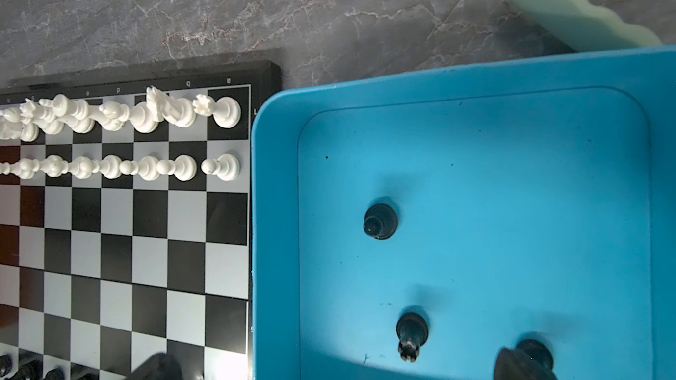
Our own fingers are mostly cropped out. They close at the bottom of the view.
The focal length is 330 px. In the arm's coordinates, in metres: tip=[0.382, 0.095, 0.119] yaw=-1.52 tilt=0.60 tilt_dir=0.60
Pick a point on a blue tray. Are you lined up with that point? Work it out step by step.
Blue tray: at (560, 174)
Where the gripper would land if lowered straight down: (392, 276)
Gap right in the picture ≈ 0.086 m
Gap up in the picture ≈ 0.055 m
Picture right, in the arm's axes = (cos(yaw), sin(yaw)) = (cos(-1.52), sin(-1.52)) = (0.051, -0.999)
Picture up, in the arm's axes = (-sin(yaw), cos(yaw)) = (0.999, 0.051)
Move = gap right × picture right + gap up × picture up = 0.086 × (0.051, -0.999) + 0.055 × (0.999, 0.051) = (0.059, -0.083) m
Target = tip + move = (0.382, 0.095) + (0.059, -0.083) = (0.441, 0.012) m
Length of the move = √(0.059² + (-0.083)²) = 0.102 m
Lined up (within 0.02 m)? 0.102 ≥ 0.02, so no
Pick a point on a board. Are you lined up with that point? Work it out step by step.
Board: at (122, 260)
Where the gripper would land if lowered straight down: (392, 276)
Gap right in the picture ≈ -0.192 m
Gap up in the picture ≈ 0.000 m
Picture right, in the arm's axes = (cos(yaw), sin(yaw)) = (cos(-1.52), sin(-1.52)) = (0.051, -0.999)
Picture up, in the arm's axes = (-sin(yaw), cos(yaw)) = (0.999, 0.051)
Move = gap right × picture right + gap up × picture up = -0.192 × (0.051, -0.999) + 0.000 × (0.999, 0.051) = (-0.010, 0.192) m
Target = tip + move = (0.382, 0.095) + (-0.010, 0.192) = (0.372, 0.287) m
Length of the move = √((-0.010)² + 0.192²) = 0.192 m
Lined up (within 0.02 m)? 0.192 ≥ 0.02, so no
